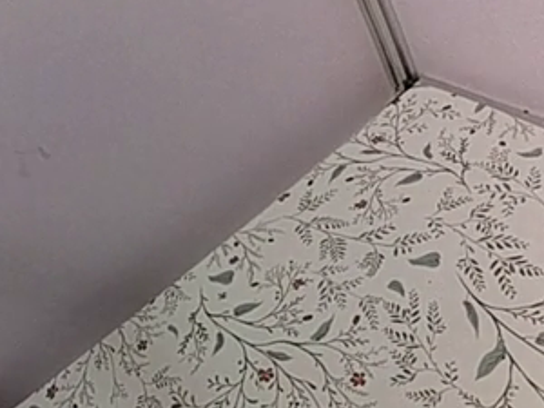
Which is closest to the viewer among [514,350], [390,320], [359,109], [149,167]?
[514,350]

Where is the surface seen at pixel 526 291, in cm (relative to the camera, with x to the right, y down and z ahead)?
(22.1, 7.3, 50.2)

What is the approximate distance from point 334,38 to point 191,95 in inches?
8.20

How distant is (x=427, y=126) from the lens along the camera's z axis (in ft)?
2.345

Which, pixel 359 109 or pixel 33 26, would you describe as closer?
pixel 33 26

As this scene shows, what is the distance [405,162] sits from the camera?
2.259 feet

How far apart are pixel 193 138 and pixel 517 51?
38.1 cm

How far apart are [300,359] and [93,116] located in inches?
13.10

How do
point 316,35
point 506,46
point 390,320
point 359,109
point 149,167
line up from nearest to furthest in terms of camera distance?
point 390,320
point 506,46
point 149,167
point 316,35
point 359,109

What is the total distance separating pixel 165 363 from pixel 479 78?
1.596ft

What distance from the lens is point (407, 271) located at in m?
0.575

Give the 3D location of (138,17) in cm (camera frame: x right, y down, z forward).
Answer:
(-13.8, -19.9, 62.7)

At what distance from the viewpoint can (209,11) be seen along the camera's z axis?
26.25 inches

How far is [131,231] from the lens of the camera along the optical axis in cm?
71.4

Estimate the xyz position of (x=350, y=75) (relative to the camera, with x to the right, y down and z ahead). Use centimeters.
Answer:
(10.6, -16.9, 80.4)

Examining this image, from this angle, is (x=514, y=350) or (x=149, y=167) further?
(x=149, y=167)

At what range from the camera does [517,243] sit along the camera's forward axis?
54.0 centimetres

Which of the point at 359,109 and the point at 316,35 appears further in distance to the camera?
the point at 359,109

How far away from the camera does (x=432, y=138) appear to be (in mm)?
695

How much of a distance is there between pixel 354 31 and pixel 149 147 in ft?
1.016

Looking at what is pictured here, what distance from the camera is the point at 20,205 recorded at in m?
0.631

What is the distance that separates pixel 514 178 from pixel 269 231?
27.6 cm

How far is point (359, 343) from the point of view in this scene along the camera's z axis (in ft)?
1.768
